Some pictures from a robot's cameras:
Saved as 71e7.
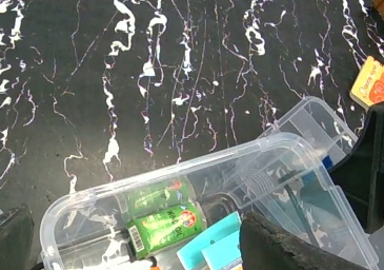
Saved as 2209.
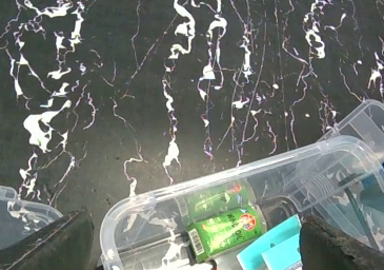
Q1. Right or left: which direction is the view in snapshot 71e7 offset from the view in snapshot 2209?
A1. right

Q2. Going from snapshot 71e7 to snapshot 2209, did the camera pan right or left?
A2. left

